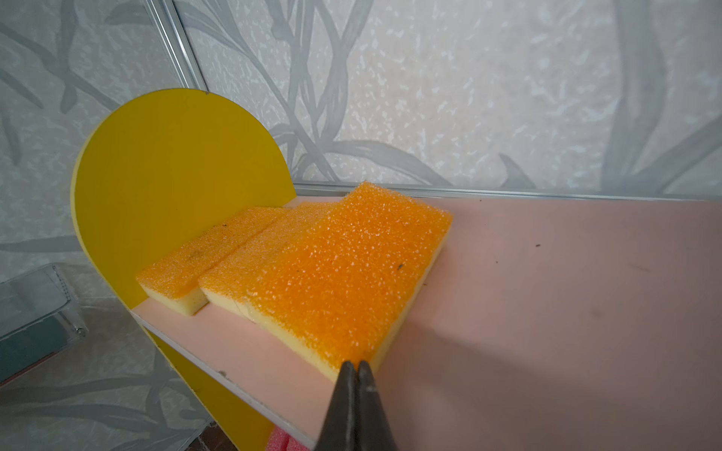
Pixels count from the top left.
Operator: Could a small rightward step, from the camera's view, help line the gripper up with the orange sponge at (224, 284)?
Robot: No
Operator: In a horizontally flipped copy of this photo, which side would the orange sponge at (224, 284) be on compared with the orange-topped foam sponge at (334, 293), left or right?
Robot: Right
